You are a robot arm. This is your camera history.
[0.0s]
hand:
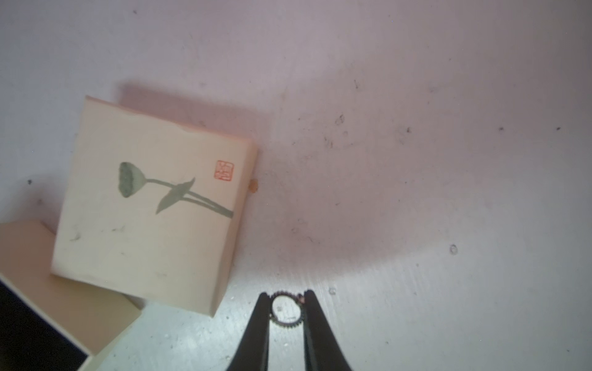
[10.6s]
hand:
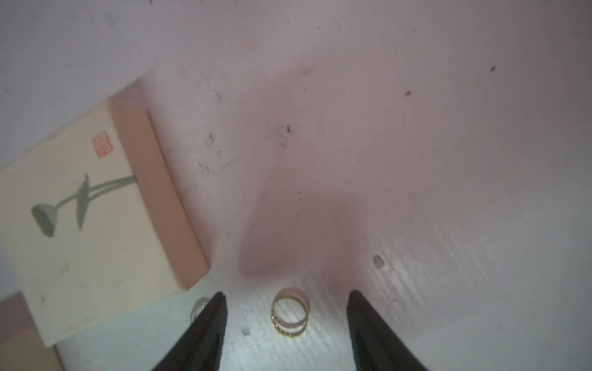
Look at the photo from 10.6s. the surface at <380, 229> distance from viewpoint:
10.5 centimetres
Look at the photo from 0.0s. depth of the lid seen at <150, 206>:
10.5 centimetres
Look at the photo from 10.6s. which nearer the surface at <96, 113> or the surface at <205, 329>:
the surface at <205, 329>
